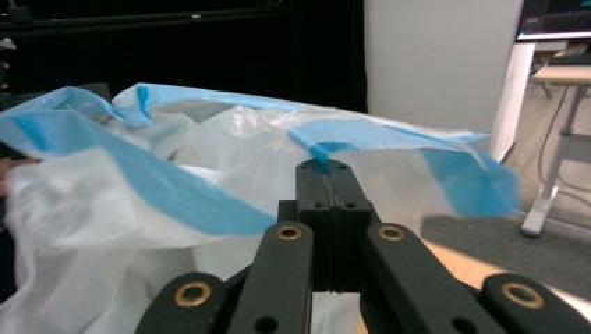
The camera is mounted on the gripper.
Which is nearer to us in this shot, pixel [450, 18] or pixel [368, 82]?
pixel [450, 18]
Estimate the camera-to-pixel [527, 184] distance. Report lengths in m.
1.75
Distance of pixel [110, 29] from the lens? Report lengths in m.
0.92
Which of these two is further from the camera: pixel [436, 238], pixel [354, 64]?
pixel [354, 64]
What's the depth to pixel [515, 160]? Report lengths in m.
2.02
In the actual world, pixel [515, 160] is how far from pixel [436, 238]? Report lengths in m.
1.06
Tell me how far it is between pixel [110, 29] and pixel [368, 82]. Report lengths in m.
1.40
